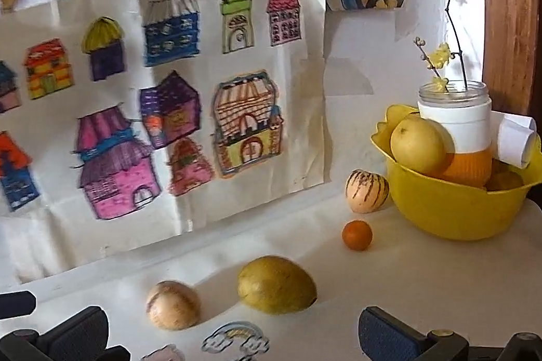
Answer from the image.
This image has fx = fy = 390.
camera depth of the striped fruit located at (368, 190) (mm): 433
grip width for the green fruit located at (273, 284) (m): 0.069
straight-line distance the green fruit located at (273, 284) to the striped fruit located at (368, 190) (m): 0.183
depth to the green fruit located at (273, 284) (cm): 33.0
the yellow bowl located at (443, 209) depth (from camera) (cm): 34.9
